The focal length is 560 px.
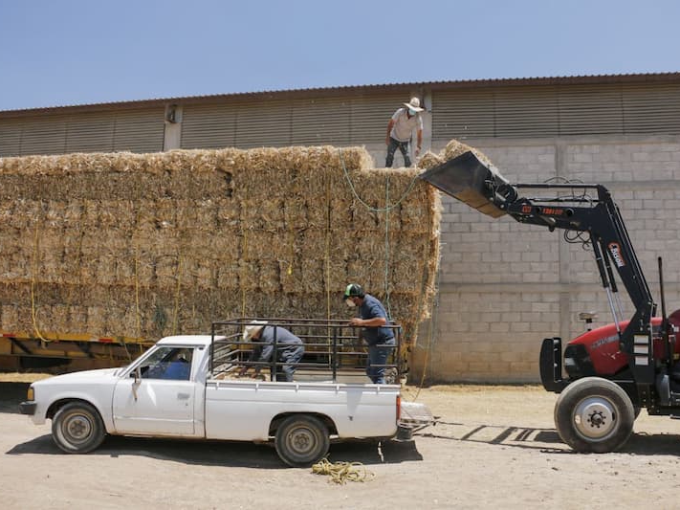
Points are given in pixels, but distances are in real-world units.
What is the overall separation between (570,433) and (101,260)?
8031mm

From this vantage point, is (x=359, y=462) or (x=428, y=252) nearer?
(x=359, y=462)

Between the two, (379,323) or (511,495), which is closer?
(511,495)

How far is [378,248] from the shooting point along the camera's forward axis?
9.35 meters

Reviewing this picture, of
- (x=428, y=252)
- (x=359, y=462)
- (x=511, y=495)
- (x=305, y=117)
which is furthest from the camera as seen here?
(x=305, y=117)

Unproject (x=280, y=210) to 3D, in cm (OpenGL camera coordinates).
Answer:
(-102, 77, -961)

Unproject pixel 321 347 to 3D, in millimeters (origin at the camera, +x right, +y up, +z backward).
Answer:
(-303, -1556, -9371)

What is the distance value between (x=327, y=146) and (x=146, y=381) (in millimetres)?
4834

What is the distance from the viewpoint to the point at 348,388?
6.81 m

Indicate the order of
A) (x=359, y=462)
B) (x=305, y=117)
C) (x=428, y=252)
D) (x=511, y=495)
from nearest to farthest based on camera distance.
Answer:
(x=511, y=495) → (x=359, y=462) → (x=428, y=252) → (x=305, y=117)

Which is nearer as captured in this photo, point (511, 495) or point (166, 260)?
point (511, 495)

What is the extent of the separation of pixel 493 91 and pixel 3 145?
14.5 m

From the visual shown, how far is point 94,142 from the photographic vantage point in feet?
54.2

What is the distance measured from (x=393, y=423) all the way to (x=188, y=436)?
2.53 meters

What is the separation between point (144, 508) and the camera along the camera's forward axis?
5.17 meters

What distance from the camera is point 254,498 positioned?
218 inches

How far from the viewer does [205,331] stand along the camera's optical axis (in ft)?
31.7

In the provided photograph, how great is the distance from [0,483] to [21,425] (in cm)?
359

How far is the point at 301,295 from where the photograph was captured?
9560 mm

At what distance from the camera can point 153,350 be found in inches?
287

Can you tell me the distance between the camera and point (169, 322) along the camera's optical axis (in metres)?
9.75

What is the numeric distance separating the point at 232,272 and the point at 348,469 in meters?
4.37

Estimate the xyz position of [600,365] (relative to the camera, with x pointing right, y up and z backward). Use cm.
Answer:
(367, -157, -778)
